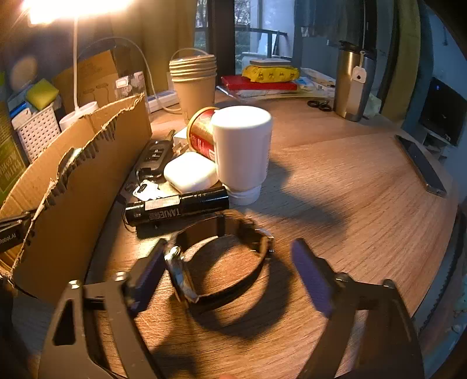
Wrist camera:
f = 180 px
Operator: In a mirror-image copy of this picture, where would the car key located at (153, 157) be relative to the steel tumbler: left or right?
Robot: right
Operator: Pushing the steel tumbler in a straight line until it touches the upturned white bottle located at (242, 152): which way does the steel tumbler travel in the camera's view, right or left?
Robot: left
